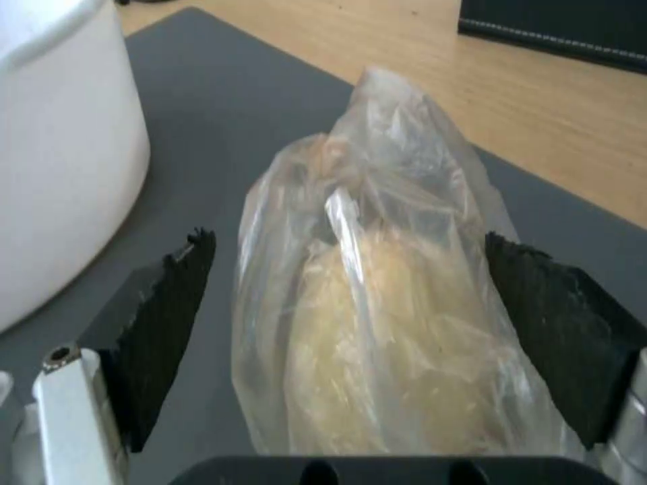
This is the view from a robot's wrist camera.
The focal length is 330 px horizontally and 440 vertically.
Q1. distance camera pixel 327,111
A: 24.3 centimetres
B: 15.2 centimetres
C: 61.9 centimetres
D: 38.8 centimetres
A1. A

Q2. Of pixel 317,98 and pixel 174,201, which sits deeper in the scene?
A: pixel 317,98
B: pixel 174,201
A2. A

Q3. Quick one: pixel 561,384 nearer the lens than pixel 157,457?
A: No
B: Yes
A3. B

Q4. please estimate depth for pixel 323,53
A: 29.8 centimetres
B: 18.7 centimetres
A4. A

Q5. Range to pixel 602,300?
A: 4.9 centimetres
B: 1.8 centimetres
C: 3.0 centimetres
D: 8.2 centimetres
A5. D

